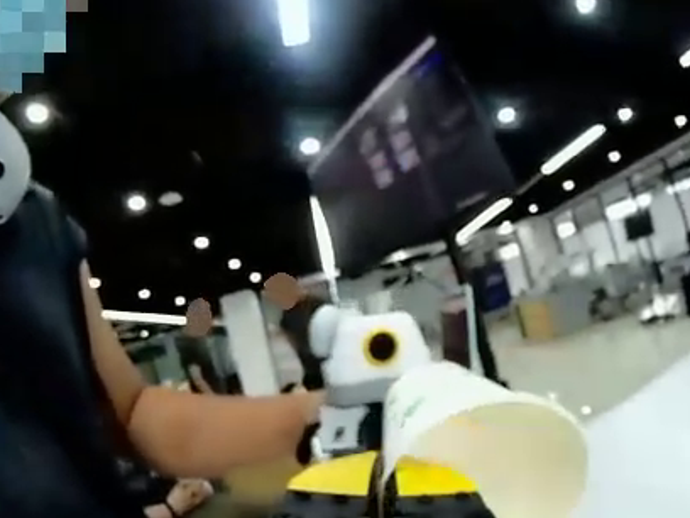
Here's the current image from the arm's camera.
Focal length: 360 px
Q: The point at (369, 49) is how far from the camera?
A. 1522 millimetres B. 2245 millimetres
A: B
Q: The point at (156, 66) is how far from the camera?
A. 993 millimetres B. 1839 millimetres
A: B
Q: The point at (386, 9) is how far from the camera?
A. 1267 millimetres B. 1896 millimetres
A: B
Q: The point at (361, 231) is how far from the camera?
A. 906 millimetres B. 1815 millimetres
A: A
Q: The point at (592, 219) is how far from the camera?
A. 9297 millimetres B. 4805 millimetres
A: B
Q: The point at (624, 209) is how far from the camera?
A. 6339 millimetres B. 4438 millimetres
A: B
